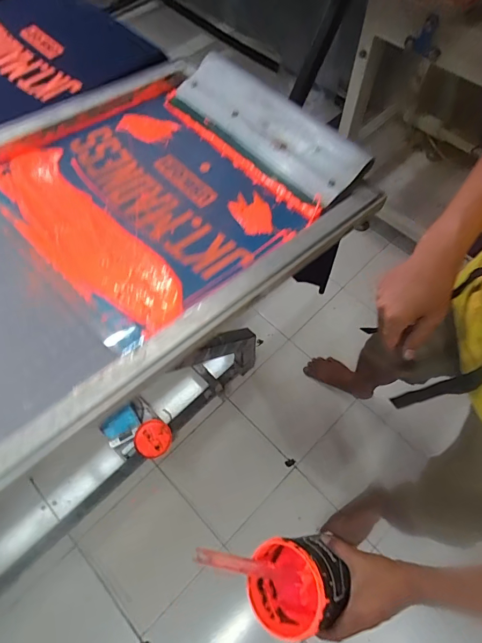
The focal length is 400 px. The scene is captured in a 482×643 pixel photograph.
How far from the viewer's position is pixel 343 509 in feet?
3.64

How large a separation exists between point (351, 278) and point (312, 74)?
70.9 cm

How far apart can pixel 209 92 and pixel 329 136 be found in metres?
0.21

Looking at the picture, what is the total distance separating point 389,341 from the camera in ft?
1.60

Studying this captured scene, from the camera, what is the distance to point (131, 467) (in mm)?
1144

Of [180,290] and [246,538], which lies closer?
[180,290]

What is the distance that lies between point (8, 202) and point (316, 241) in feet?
1.39

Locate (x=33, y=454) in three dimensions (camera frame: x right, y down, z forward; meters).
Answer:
(-0.193, 0.124, 0.368)

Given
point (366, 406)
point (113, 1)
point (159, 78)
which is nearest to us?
point (159, 78)

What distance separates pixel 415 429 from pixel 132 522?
86.1 cm

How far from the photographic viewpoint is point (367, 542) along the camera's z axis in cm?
109.4

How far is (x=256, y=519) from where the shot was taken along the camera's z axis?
1.12 metres

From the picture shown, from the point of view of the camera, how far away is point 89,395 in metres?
0.40

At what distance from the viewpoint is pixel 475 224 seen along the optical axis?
42.9 cm

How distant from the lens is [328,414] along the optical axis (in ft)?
4.16

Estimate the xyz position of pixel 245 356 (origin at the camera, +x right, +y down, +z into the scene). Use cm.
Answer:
(1.3, 11.2, 128.1)

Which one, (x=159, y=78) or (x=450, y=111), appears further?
(x=450, y=111)

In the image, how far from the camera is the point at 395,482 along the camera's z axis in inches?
45.21

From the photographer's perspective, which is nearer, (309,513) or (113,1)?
(309,513)

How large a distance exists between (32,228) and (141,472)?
0.83 metres

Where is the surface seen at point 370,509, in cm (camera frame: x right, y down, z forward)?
(34.5, 50.0, 105.6)

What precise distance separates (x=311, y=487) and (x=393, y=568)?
0.70 m

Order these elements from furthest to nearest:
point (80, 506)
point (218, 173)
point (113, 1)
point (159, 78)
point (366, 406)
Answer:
point (113, 1) > point (366, 406) > point (80, 506) > point (159, 78) > point (218, 173)
